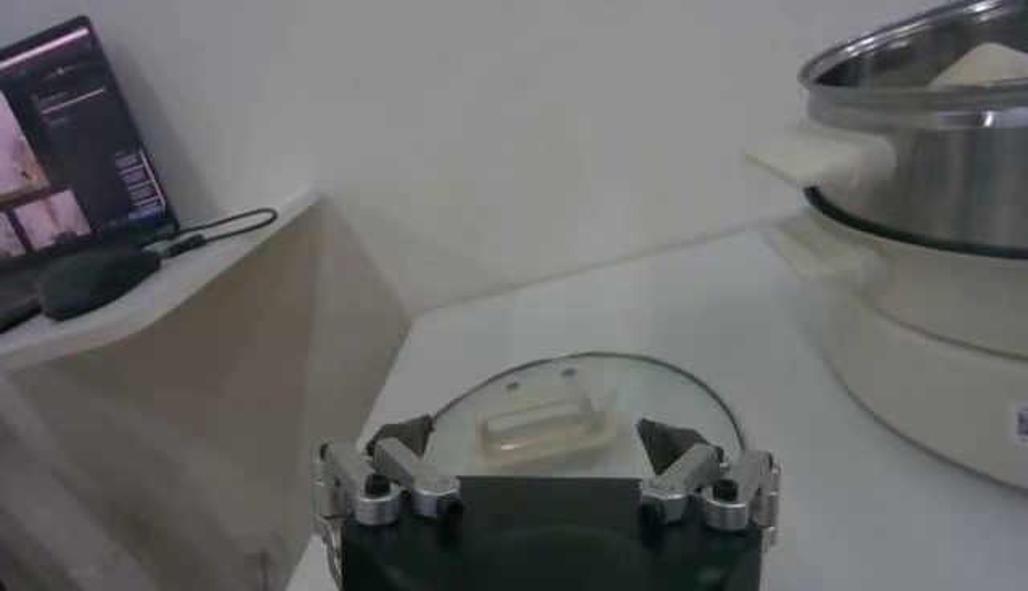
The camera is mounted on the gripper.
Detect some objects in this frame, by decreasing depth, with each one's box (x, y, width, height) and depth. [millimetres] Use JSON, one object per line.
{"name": "laptop", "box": [0, 16, 177, 315], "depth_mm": 658}
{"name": "black computer mouse", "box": [37, 247, 124, 73], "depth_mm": 432}
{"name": "glass pot lid", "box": [424, 353, 321, 126], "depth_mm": 378}
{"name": "stainless steel steamer pot", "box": [750, 0, 278, 259], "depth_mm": 250}
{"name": "white electric cooker", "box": [747, 0, 281, 488], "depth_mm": 243}

